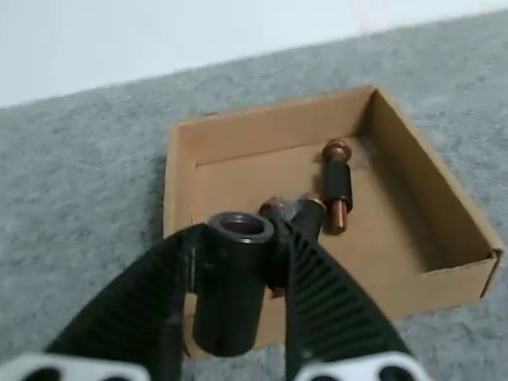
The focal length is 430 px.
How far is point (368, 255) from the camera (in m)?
0.240
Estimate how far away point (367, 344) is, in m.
0.080
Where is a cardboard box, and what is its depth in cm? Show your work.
Position in the image: (418, 244)
Edges: (174, 126), (502, 246)
Apparent span = sqrt((502 - 174)^2 + (246 - 126)^2) = 349 px
Physical span ≈ 20.4 cm
Depth = focal length * physical span / apparent span = 430 * 20.4 / 349 = 25.1 cm
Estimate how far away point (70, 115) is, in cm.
40.6
